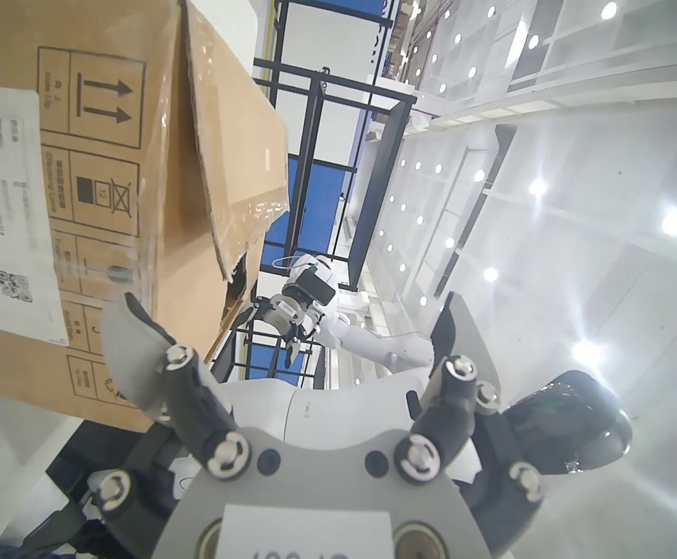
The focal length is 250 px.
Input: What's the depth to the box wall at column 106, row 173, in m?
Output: Roughly 0.104 metres.
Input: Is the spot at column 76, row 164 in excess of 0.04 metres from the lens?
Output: yep
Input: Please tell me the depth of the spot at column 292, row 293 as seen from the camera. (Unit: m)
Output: Maybe 0.500 metres.
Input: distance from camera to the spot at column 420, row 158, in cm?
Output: About 666.3 centimetres from the camera.
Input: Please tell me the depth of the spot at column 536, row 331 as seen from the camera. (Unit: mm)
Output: Its depth is about 4609 millimetres.
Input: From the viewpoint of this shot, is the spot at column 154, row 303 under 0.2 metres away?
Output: yep
